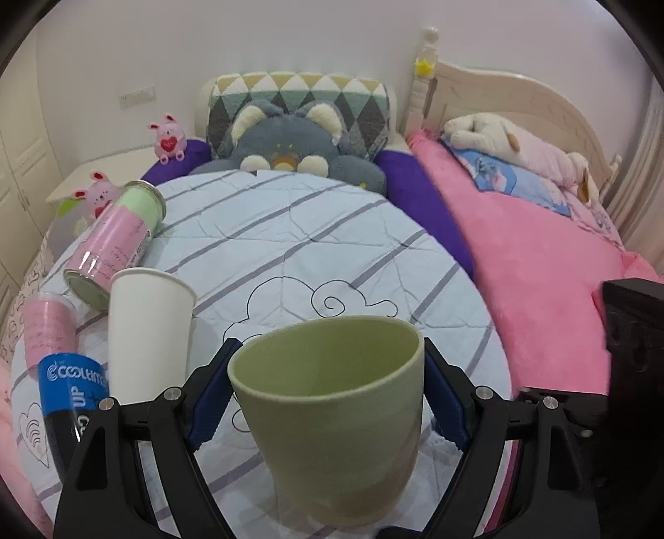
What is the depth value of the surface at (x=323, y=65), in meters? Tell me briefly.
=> From where the picture was taken, the surface at (x=323, y=65) is about 0.76 meters away.
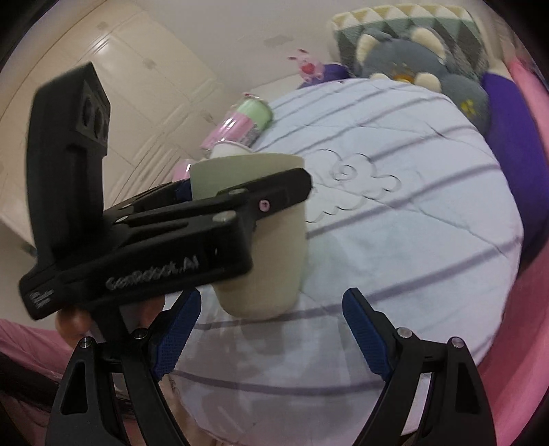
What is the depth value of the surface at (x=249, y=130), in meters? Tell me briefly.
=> From where the picture was taken, the surface at (x=249, y=130) is about 0.31 meters away.
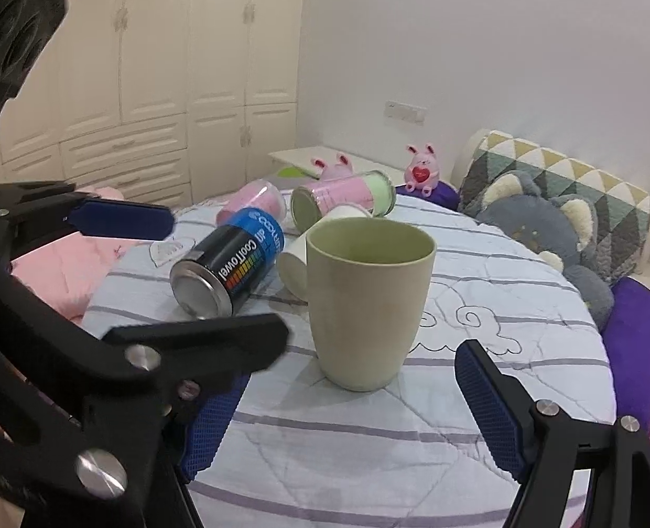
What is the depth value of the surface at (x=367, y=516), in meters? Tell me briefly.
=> From where the picture was taken, the surface at (x=367, y=516) is about 0.13 meters away.
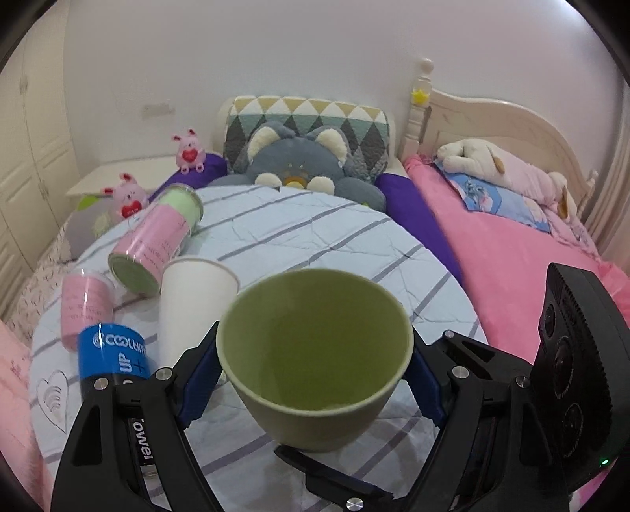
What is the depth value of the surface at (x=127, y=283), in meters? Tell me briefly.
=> From where the picture was taken, the surface at (x=127, y=283) is about 0.20 meters away.
